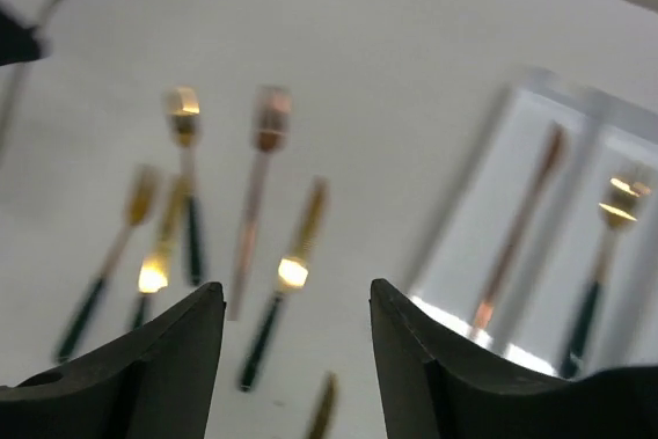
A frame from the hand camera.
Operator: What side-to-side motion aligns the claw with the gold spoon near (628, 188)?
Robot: 0.277 meters right
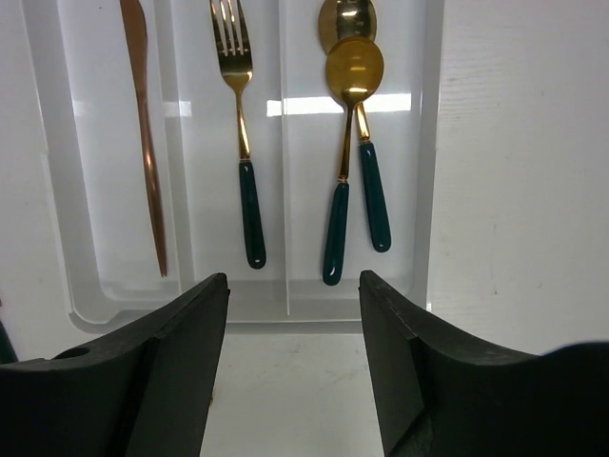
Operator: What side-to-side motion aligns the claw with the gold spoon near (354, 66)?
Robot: 0.039 meters right
